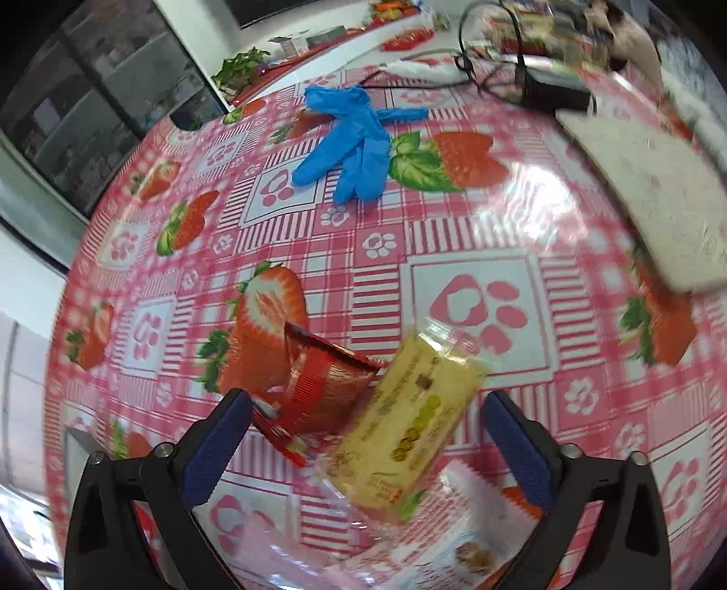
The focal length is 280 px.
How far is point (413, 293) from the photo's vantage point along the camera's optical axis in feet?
0.459

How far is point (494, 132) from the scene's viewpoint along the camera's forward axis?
176 millimetres

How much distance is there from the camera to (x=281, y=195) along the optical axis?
0.198 metres

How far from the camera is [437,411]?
10.4 cm

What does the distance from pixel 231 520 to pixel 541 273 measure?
21.7 cm

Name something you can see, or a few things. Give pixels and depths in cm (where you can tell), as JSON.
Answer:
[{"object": "black box", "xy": [554, 95]}, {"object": "pink-edged packet", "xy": [454, 535], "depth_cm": 7.8}, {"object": "red wrapper", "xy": [317, 386], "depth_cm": 10.5}, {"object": "strawberry tablecloth", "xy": [472, 218], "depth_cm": 14.8}, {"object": "pale board", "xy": [654, 191]}, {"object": "spare blue glove", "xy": [355, 140], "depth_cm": 18.3}]

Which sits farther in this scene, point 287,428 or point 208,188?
point 208,188

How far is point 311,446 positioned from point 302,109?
34.6 cm

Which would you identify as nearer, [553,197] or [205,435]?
[205,435]

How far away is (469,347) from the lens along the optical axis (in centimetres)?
12.2

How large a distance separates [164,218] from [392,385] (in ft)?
1.053

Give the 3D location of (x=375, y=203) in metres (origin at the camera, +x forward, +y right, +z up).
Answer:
(0.171, 0.006, 0.069)

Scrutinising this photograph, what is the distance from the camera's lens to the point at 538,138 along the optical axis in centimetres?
16.3

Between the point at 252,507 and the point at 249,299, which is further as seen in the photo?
the point at 249,299

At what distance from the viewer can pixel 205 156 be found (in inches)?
11.60

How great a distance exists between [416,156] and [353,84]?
196mm

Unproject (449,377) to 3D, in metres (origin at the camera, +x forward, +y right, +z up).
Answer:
(0.107, 0.033, -0.027)

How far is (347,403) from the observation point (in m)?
0.110
